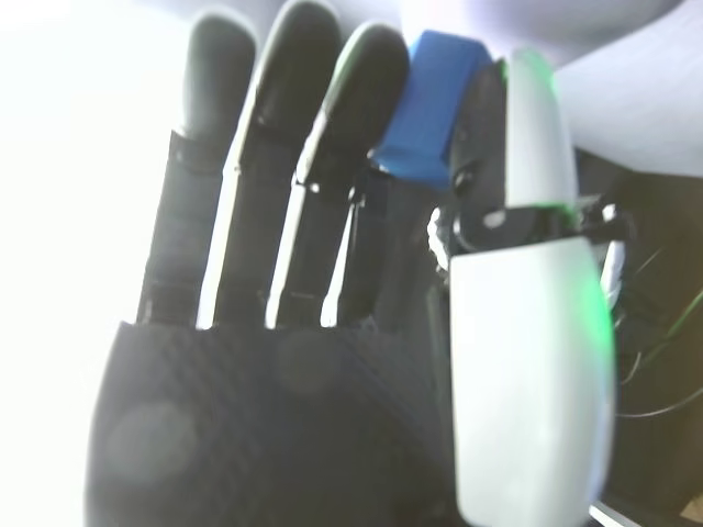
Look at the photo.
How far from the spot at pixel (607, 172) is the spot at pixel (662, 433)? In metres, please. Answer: 0.666m
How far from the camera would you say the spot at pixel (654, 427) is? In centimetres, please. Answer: 82.3cm
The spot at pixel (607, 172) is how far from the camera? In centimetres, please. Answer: 69.6cm
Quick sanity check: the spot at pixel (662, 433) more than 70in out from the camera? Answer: No
